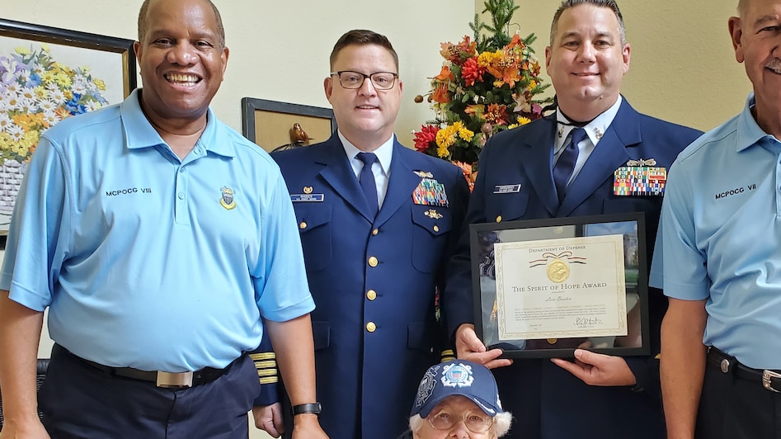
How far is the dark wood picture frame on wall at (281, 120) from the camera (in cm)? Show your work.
Edges: (241, 118), (335, 131)
Actual size ~ 39.2 cm
Size in the image = sqrt((335 - 241)**2 + (131 - 118)**2) = 95 px
Focal length ~ 810 px
Depth = focal length * actual size / size in the image = 810 * 39.2 / 95 = 334.2 cm
